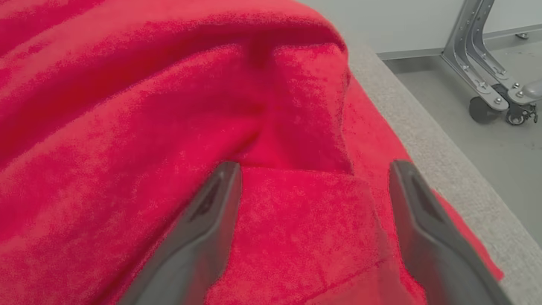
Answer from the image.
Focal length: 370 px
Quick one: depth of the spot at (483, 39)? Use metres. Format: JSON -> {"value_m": 0.850}
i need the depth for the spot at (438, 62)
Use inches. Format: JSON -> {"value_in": 33.2}
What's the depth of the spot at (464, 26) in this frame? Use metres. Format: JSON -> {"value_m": 0.767}
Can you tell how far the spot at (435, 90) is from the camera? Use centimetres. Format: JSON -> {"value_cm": 78.7}
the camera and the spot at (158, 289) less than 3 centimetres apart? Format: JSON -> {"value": false}
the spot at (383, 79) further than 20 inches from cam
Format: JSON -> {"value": false}
